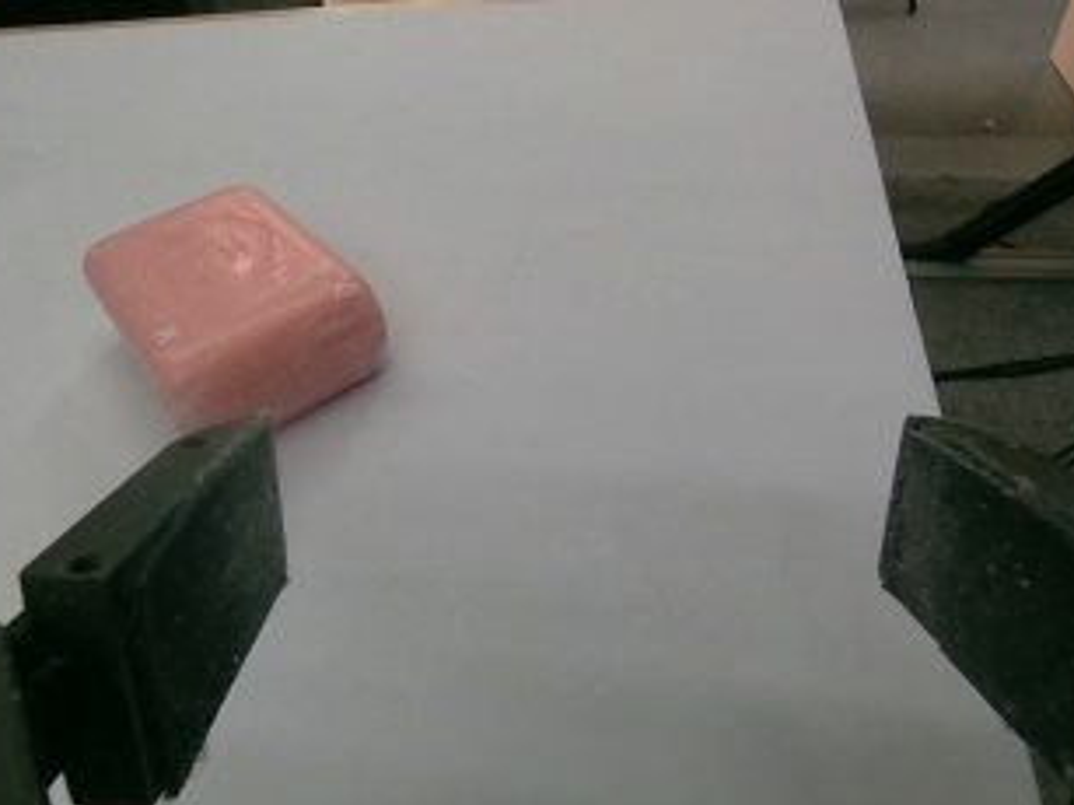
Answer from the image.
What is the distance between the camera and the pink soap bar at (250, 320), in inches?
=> About 6.6 in.
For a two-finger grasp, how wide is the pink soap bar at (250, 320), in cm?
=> 4.8 cm, roughly.
